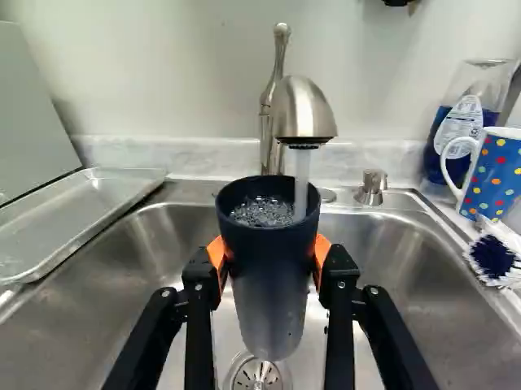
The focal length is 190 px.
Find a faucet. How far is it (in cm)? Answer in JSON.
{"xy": [295, 115], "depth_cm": 14.8}
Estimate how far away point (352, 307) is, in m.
0.110
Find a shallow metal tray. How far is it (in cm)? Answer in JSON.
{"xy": [45, 225], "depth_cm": 39.1}
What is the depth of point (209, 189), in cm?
43.6
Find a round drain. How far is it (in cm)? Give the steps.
Position in the image: (250, 373)
Endpoints: (229, 370), (287, 370)
Apparent size = 287 − 229 = 58 px
Real size ≈ 10.0 cm
Distance = focal length × real size / apparent size = 190 × 10.0 / 58 = 32.8 cm
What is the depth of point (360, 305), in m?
0.116
